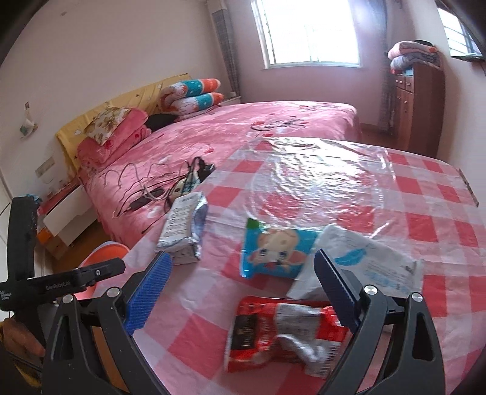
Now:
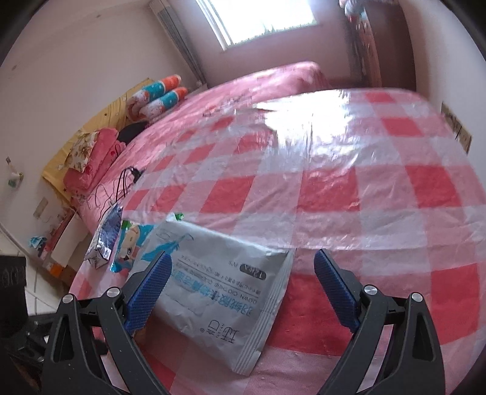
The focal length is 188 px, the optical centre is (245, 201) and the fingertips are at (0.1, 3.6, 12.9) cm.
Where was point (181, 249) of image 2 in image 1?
[369, 255]
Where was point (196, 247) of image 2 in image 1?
[378, 254]
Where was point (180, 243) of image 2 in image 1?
[366, 251]
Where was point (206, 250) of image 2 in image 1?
[385, 257]
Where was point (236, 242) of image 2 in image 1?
[398, 252]
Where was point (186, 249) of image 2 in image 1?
[372, 256]
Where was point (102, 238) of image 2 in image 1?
[195, 230]
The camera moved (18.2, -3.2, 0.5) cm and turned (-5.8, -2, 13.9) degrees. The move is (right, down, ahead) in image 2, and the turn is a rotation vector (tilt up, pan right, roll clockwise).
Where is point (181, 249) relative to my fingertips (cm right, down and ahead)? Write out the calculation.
In image 1: (369, 255)
Lens distortion: too large to triangulate
Depth ≈ 14.0 cm
Right of the camera ≈ -5.1 cm
Down from the camera ≈ 3.8 cm
From the fingertips = (right, down, depth) - fingertips = (-5.1, 3.8, 14.0) - (0.1, 3.6, 12.9) = (-5.2, 0.2, 1.1) cm
Between the fingers? no
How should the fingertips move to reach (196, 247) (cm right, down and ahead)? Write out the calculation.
In image 1: (378, 254)
Lens distortion: too large to triangulate
Depth ≈ 13.9 cm
Right of the camera ≈ -3.8 cm
Down from the camera ≈ 3.6 cm
From the fingertips = (right, down, depth) - fingertips = (-3.8, 3.6, 13.9) - (0.1, 3.6, 12.9) = (-3.9, 0.0, 1.0) cm
Between the fingers? maybe
